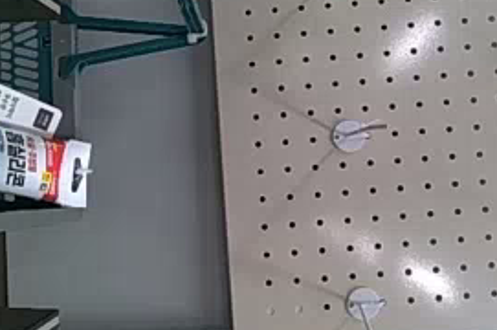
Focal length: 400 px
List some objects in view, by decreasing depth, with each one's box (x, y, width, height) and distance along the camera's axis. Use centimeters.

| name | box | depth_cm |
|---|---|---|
| white round hook | [332, 121, 38, 33] | 41.6 |
| white round hook | [347, 288, 38, 33] | 40.6 |

